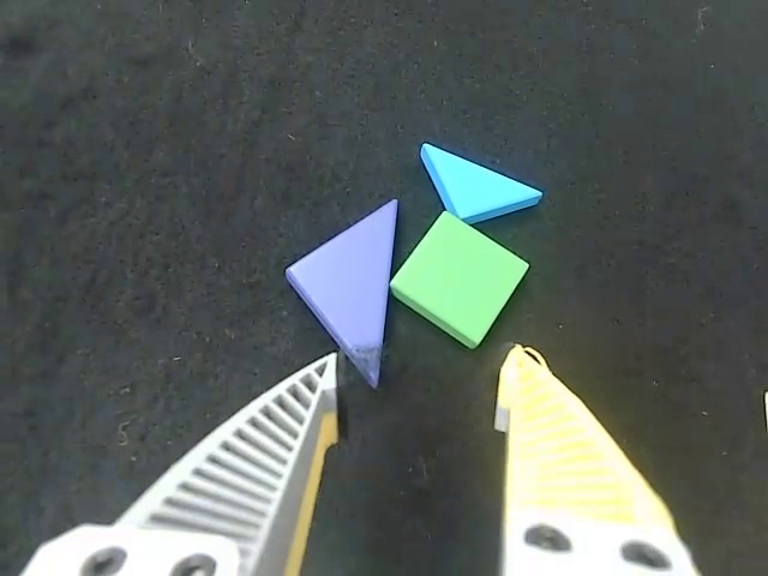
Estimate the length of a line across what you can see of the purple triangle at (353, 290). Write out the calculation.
Actual size ≈ 3.2 cm
Edges: (289, 283), (388, 294)
Apparent size = √((388 − 289)² + (294 − 283)²) = 100 px
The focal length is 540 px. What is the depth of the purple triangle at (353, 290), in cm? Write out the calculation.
Depth = focal length × actual size ÷ apparent size = 540 × 3.2 ÷ 100 = 17.3 cm
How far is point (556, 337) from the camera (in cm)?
18.5
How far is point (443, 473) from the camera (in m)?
0.166
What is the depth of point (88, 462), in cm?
15.9
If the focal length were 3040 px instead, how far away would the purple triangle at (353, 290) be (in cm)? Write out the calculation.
Depth = focal length × actual size ÷ apparent size = 3040 × 3.2 ÷ 100 = 97.3 cm
